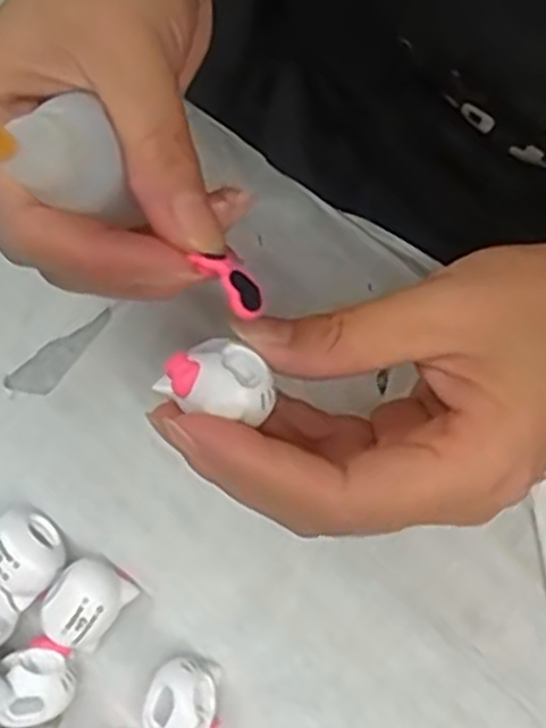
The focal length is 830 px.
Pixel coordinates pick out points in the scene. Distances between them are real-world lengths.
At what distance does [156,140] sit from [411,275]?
0.122 meters

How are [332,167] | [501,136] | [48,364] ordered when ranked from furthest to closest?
[332,167]
[501,136]
[48,364]

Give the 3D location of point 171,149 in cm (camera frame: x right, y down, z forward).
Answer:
(-2.3, -4.9, 18.5)

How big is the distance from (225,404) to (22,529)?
10.1cm

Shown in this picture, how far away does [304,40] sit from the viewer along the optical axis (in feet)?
1.183

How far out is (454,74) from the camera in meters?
0.285

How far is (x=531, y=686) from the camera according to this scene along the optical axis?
262 mm

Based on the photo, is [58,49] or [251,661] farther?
[251,661]

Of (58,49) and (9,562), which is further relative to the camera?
(9,562)

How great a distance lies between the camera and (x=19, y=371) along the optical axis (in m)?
0.274

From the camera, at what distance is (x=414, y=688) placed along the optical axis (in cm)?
26.3

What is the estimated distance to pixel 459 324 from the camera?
0.199 meters

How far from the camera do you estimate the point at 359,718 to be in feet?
0.863

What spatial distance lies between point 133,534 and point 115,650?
0.035 metres

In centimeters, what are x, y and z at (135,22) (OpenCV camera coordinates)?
(-3.3, -8.1, 18.9)

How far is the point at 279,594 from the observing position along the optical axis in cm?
26.3

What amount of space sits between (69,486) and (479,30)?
19.8cm

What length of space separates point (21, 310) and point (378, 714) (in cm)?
16.9

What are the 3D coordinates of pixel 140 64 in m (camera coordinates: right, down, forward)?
(-0.031, -0.070, 0.187)

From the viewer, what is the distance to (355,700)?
263 mm

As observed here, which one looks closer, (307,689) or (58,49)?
(58,49)

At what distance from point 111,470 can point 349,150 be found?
0.664 feet

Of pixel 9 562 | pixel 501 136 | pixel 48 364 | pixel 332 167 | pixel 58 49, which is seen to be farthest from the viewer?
pixel 332 167
